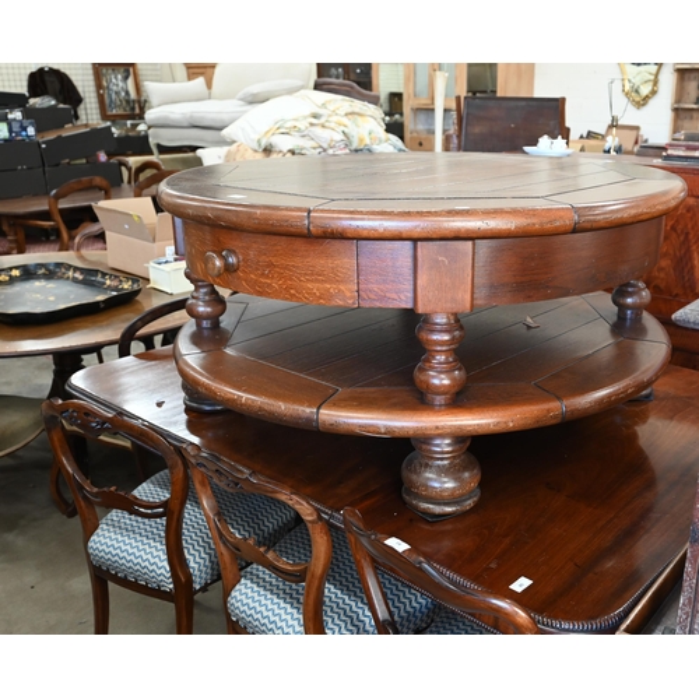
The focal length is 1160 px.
Question: Range to the cardboard box at 134,232 in feet?
Answer: About 13.5ft

Question: Say whether the coffee table top is located less than 10ft from the camera that shot this.
Answer: Yes

Question: Please tell me the depth of the spot at 698,552 as seen from the camera. I need it in feet.
Answer: About 6.7ft

Question: Depth estimate for the spot at 320,396, please. I need it in feet.
Answer: About 8.2ft

